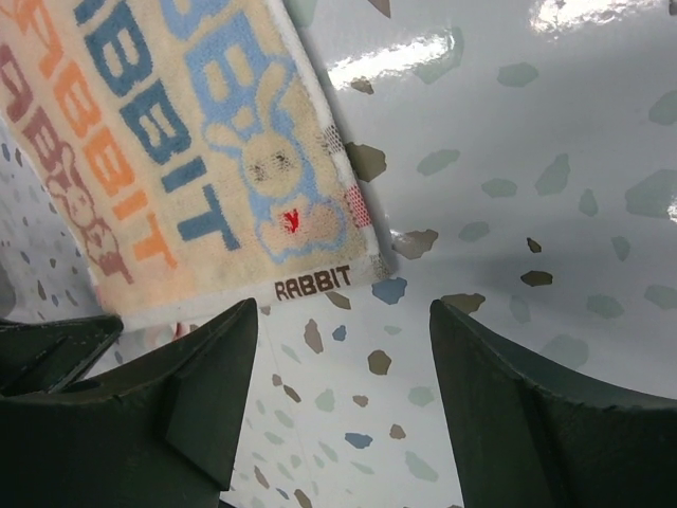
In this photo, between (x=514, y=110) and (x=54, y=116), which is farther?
(x=54, y=116)

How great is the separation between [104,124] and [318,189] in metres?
0.152

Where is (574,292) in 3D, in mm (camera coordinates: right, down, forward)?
(79, 11, 143)

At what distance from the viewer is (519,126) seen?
5.24 inches

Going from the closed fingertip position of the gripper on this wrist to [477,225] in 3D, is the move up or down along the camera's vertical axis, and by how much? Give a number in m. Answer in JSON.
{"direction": "up", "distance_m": 0.031}

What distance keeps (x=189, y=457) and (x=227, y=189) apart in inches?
5.80

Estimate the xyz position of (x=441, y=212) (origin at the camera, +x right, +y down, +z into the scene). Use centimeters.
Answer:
(3.6, -1.8, 15.9)

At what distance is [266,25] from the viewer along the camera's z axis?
0.169m

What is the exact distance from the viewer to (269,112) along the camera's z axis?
183 millimetres

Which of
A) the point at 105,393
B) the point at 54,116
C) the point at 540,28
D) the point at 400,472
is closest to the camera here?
the point at 105,393

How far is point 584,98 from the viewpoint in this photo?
4.77 inches

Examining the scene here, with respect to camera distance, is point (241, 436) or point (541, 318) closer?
point (541, 318)

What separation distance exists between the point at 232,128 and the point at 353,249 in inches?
3.19

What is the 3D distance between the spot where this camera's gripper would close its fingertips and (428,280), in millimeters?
43

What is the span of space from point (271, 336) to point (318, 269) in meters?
0.070

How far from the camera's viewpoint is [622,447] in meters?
0.051

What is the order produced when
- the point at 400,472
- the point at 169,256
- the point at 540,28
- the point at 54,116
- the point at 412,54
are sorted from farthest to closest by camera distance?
1. the point at 54,116
2. the point at 169,256
3. the point at 400,472
4. the point at 412,54
5. the point at 540,28

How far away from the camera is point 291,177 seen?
0.622 ft

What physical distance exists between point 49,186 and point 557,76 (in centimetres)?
35.3

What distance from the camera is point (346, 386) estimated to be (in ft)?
0.739

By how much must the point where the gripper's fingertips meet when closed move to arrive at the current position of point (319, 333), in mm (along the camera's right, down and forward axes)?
(-13, 21, 71)

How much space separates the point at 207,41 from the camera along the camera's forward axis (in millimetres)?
185

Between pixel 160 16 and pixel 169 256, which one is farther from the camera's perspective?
pixel 169 256

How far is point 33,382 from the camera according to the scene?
28.8 centimetres

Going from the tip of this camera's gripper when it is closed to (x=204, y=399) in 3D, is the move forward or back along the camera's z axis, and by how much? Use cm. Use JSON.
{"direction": "back", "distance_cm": 5.4}

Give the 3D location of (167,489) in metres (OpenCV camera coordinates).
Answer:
(-0.033, 0.043, 0.077)

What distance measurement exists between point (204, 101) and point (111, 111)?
76 mm
